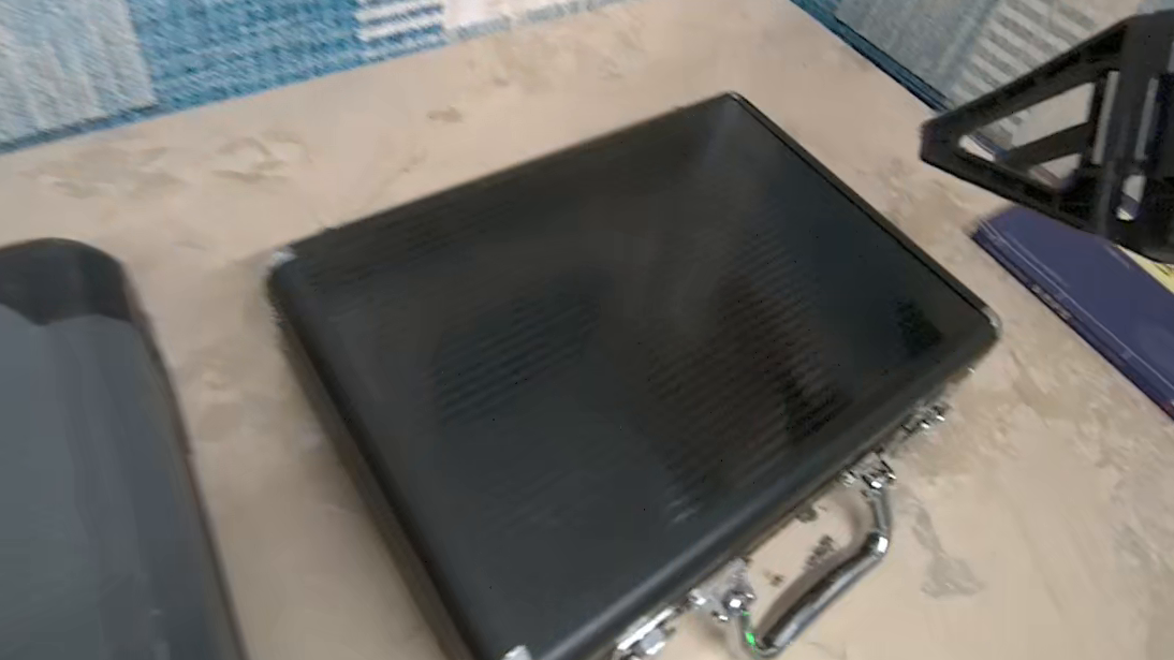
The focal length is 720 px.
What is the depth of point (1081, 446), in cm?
40.4
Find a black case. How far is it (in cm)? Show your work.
Position in the image: (617, 342)
Opposite edges: (577, 145), (743, 634)
Size in the image = √((743 - 577)² + (634 - 145)²) = 516 px
Physical size ≈ 23.8 cm
Depth = focal length · physical size / size in the image = 720 · 23.8 / 516 = 33.2 cm
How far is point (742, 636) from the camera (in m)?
0.307
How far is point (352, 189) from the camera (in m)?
0.418
